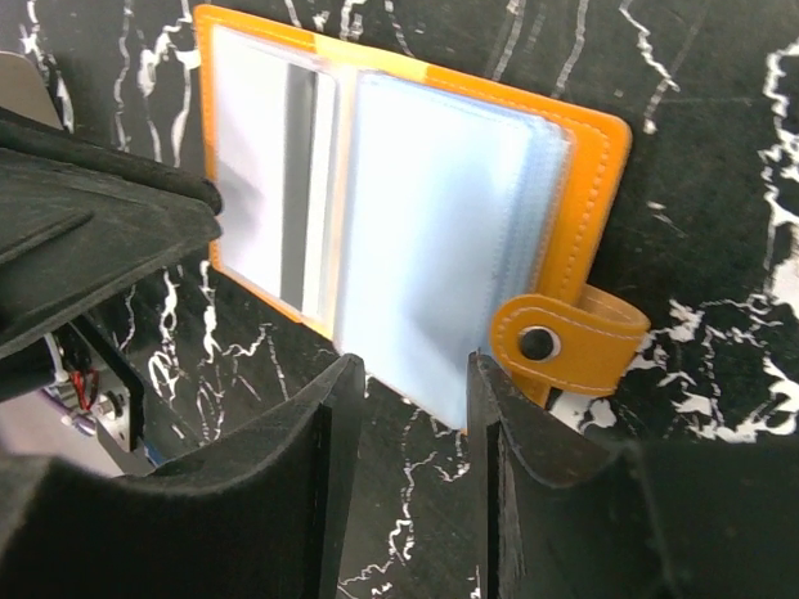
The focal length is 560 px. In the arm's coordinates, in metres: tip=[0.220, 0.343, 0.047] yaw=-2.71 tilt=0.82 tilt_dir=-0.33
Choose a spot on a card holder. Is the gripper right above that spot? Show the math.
Card holder: pixel (414, 179)
Where the gripper would land: (451, 343)
Offset right in the image: about -0.012 m
Offset up in the image: about 0.046 m
Image right, in the arm's axes = (cos(yaw), sin(yaw)) = (cos(-2.71), sin(-2.71)) = (-0.908, -0.418)
Image up, in the arm's axes = (-sin(yaw), cos(yaw)) = (0.418, -0.908)
Move = offset right * image right + offset up * image up = -0.012 * (-0.908, -0.418) + 0.046 * (0.418, -0.908) = (0.030, -0.037) m
Target = tip + move = (0.220, 0.343) + (0.030, -0.037) = (0.250, 0.306) m
Length of the move = sqrt(0.030^2 + (-0.037)^2) = 0.048 m
Lined up (within 0.02 m)? 0.048 >= 0.02, so no
